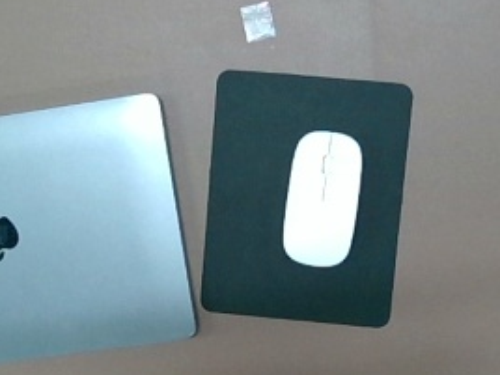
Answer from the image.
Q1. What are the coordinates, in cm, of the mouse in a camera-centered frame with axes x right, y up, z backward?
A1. (4.7, 0.1, -60.7)

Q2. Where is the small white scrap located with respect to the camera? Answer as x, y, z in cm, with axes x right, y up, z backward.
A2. (-0.7, 14.7, -59.4)

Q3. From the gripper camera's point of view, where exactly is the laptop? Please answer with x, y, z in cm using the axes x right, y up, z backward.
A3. (-21.8, -2.7, -60.3)

